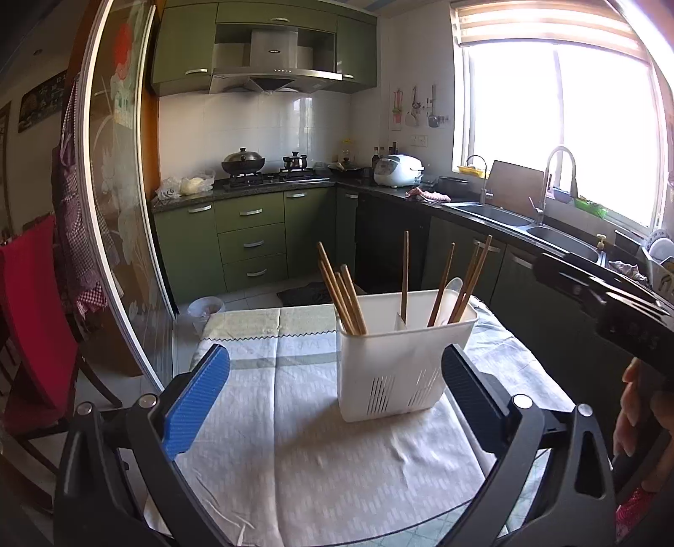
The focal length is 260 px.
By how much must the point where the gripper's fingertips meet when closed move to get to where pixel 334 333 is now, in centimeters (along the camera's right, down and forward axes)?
(-0.1, 6.8, 32.6)

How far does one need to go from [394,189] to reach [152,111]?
1.86 m

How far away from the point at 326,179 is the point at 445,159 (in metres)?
0.86

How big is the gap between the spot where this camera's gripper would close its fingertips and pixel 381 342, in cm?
10.1

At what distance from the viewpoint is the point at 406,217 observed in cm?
126.3

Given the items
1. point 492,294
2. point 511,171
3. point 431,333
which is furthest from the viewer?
point 511,171

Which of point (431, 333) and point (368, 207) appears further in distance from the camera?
point (368, 207)

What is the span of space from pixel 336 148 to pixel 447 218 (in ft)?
5.24

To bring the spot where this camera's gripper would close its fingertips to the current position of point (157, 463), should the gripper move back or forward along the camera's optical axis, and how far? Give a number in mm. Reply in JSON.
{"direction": "back", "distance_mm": 90}

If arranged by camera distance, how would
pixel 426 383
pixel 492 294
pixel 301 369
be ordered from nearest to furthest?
pixel 426 383
pixel 301 369
pixel 492 294

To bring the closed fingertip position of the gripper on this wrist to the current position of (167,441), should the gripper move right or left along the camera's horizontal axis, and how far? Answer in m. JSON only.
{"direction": "left", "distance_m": 0.051}

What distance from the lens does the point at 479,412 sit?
0.07 metres

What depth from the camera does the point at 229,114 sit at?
165.4cm

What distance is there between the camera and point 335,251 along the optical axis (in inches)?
80.29

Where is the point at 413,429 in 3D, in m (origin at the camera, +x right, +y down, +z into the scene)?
(0.100, 0.196, 0.278)

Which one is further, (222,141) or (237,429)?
(222,141)

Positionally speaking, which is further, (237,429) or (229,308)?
(229,308)

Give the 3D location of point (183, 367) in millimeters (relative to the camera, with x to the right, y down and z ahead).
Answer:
(-843, 508, 1198)

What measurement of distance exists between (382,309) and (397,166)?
1431mm

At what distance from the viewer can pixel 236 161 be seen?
5.071 feet

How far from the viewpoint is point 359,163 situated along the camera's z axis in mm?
2167

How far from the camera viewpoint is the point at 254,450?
0.25 metres

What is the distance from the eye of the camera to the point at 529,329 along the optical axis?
0.77 metres

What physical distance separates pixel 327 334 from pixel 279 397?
0.16m

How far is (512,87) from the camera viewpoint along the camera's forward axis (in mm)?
991

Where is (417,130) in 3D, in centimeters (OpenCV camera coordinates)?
(61.5, -108.5, 165.2)

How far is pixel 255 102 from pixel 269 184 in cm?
85.2
